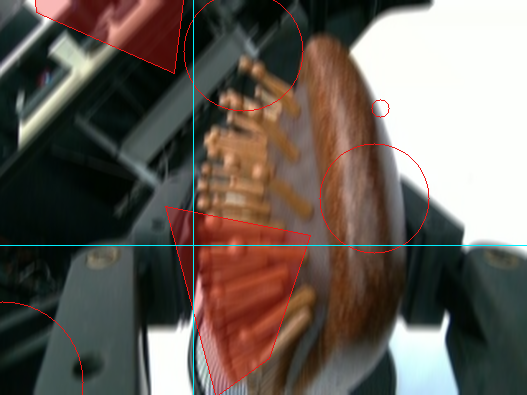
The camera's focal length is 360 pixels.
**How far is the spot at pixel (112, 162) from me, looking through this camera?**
169.6 cm

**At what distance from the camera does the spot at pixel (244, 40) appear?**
157.0 cm

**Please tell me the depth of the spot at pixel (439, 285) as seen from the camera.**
8.5 cm

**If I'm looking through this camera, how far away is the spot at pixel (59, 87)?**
113.3 cm

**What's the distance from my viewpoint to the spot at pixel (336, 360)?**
6.9 cm

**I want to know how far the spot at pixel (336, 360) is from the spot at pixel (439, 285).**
3.4 cm

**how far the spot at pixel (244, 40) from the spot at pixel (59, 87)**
79.7 cm

